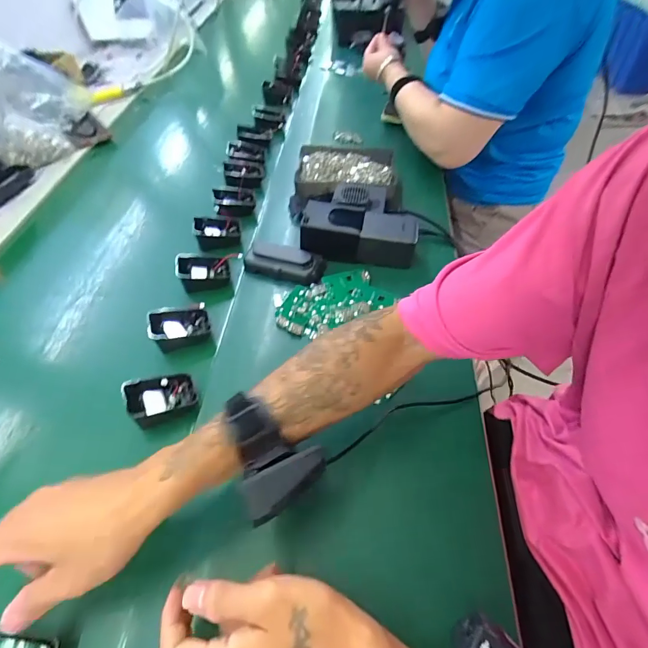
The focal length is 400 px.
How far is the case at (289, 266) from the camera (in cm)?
54.2
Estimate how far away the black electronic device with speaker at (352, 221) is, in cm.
57.0
